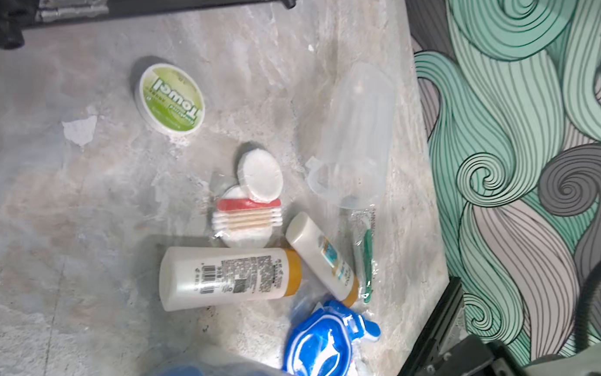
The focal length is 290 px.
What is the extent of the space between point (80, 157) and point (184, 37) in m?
0.114

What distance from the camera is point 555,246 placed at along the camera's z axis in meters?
0.539

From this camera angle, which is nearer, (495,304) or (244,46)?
(244,46)

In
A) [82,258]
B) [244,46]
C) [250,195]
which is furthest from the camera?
[244,46]

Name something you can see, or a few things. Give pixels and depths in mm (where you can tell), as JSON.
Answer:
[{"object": "blue lid", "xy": [316, 351], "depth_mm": 298}, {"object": "empty clear tumbler", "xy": [353, 133]}]

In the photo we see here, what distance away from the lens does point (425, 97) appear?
2.109ft

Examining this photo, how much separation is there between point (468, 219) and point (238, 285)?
60.1 cm

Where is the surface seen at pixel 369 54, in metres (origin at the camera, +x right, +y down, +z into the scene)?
(0.104, -0.182, 0.442)

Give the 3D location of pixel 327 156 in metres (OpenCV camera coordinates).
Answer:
(0.034, -0.033, 0.351)

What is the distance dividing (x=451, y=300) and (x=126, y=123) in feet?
2.230

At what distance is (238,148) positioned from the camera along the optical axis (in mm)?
269

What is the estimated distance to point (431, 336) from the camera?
52.7cm

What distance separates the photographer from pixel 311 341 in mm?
295

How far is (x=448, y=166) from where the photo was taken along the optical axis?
0.642 m

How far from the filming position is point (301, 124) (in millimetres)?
327

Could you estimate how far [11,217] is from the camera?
0.168 meters

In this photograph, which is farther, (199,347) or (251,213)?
(251,213)
